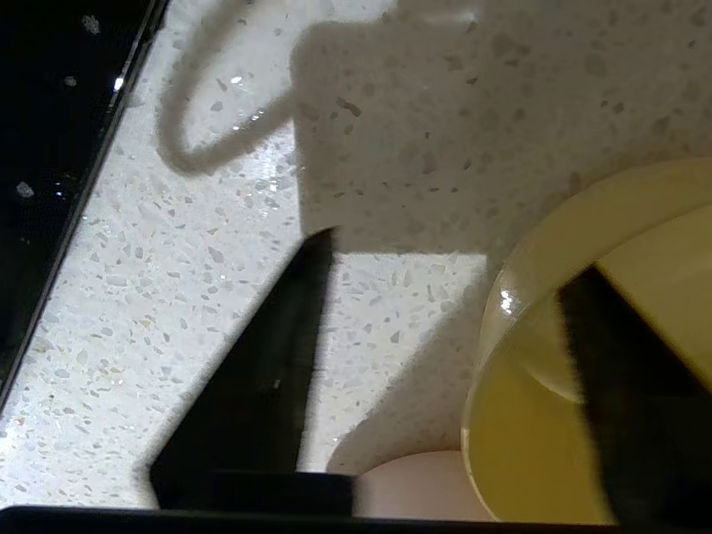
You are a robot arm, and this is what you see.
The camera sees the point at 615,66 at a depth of 4.3in.
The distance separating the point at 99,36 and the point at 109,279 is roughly 2.7in.
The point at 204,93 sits 4.7in from the camera.
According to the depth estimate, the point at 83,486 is 7.9in from the camera.
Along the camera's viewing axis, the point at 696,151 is 4.6in out.
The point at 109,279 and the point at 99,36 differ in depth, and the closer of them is the point at 99,36.
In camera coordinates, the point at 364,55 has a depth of 4.5in.
